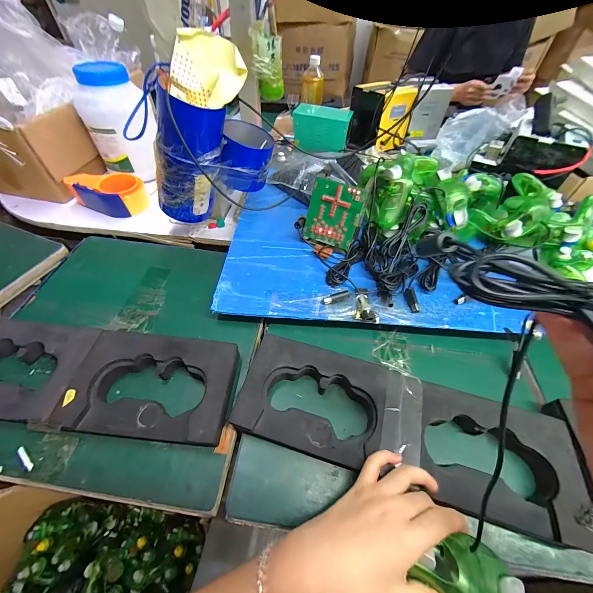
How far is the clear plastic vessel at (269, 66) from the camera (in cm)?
67.9
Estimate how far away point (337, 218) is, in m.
0.452
